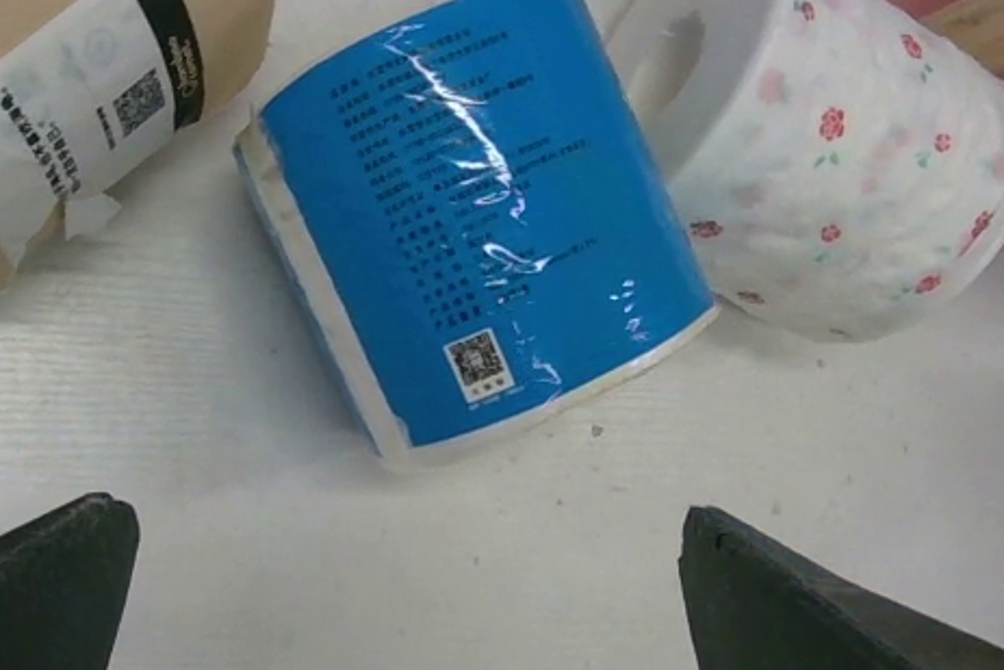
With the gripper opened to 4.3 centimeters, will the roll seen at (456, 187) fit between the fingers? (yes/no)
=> No
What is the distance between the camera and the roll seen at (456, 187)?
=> I'd estimate 22.6 centimeters.
